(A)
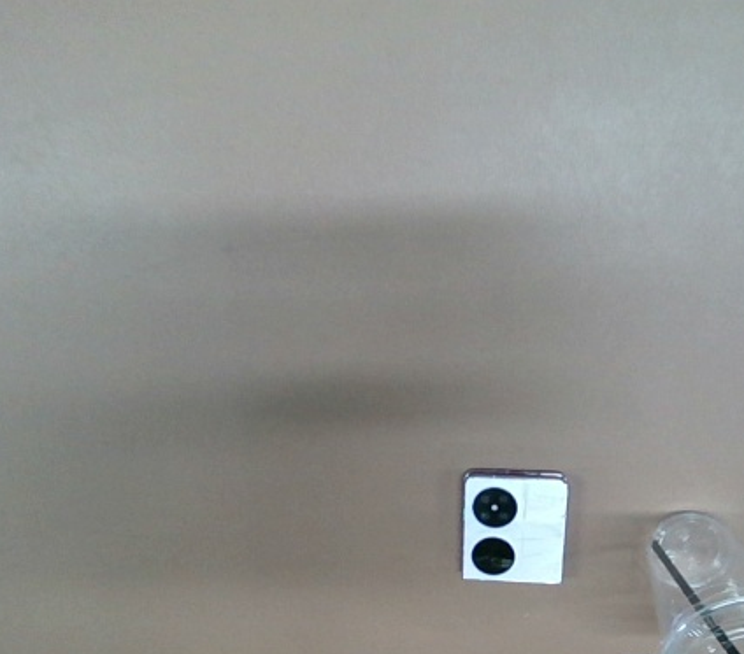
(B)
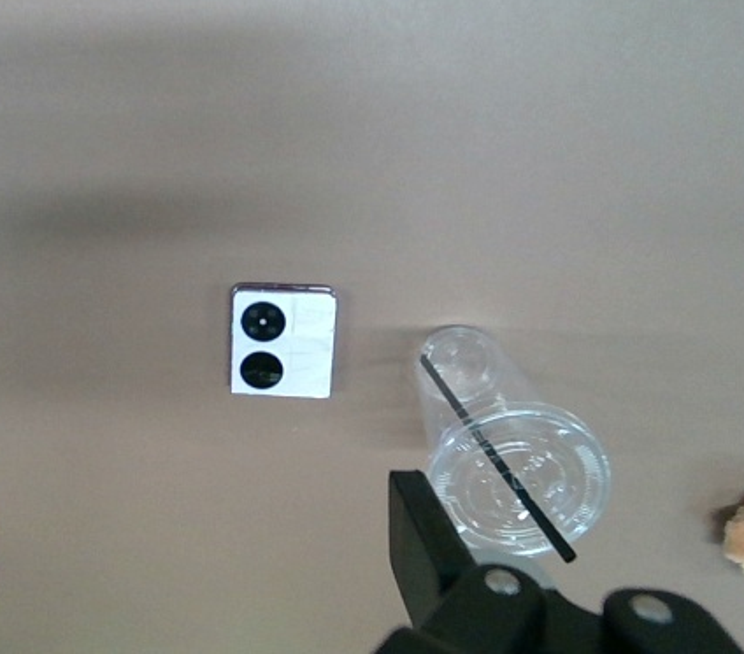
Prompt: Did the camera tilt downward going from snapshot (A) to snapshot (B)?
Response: Yes

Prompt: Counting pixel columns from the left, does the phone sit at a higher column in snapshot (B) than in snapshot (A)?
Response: No

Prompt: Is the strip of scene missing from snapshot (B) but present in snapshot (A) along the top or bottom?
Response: Top

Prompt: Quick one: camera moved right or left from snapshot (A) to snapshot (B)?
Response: Right

